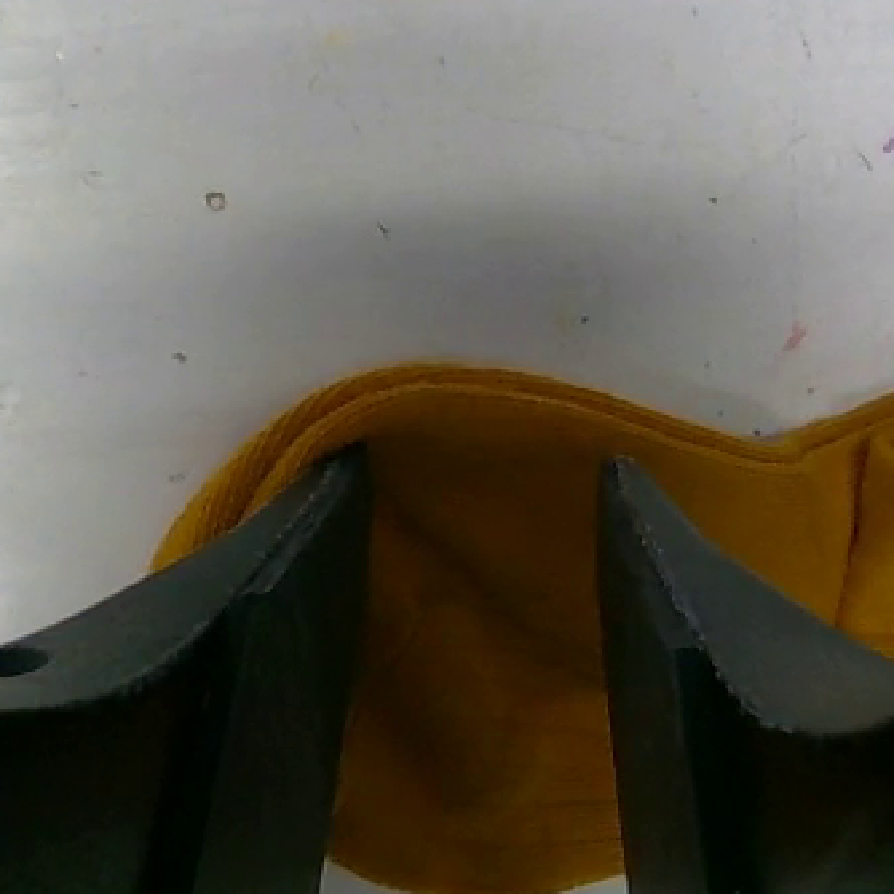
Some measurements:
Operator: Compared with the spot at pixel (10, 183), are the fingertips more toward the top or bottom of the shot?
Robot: bottom
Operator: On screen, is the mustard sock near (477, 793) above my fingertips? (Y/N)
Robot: N
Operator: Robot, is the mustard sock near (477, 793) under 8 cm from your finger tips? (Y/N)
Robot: Y
